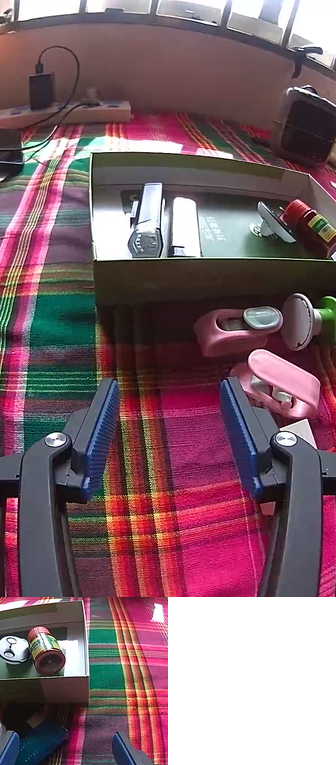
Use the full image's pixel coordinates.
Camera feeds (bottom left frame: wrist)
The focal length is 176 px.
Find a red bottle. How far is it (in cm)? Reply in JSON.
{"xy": [47, 649], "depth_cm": 16.2}
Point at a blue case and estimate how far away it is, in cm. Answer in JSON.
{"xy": [41, 746], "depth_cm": 12.3}
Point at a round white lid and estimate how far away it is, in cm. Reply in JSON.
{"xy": [12, 649], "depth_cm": 19.6}
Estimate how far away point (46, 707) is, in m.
0.159
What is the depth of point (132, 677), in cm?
17.1
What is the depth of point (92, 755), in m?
0.127
